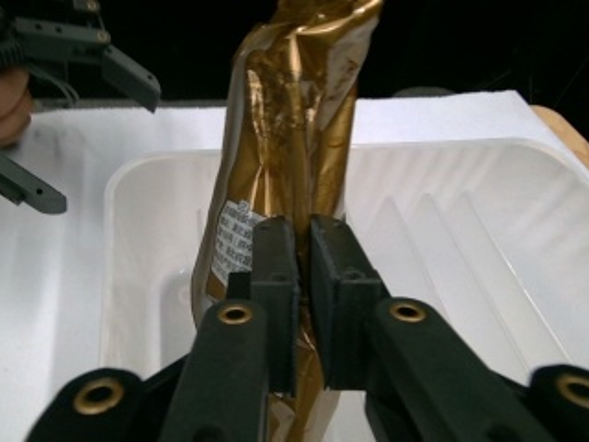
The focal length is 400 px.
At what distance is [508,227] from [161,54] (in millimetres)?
1208

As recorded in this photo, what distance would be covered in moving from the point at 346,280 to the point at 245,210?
0.052 meters

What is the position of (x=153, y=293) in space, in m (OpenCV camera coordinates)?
(-0.086, 0.044, 0.237)

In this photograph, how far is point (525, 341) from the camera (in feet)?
0.787

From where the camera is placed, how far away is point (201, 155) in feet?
0.614

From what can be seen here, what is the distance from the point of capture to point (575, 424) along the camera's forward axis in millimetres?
51

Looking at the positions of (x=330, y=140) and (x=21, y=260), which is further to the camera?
(x=21, y=260)

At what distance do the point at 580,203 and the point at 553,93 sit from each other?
1.293 m

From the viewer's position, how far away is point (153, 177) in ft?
0.610

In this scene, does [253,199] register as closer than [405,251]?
Yes

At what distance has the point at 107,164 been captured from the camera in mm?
293

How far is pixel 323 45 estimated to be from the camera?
0.355 ft

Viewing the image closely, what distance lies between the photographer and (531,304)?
24.1 cm

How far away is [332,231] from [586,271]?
185mm

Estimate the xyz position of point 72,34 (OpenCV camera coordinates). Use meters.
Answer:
(-0.128, -0.108, 0.221)

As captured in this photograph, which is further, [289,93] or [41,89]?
[41,89]

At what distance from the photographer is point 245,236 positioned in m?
0.118

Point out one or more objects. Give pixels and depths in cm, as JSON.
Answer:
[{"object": "pouch", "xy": [293, 139], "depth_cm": 11.0}]
